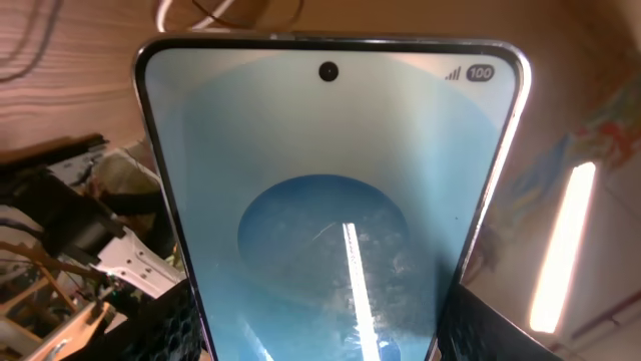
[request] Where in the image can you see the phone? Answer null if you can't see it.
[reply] column 330, row 202
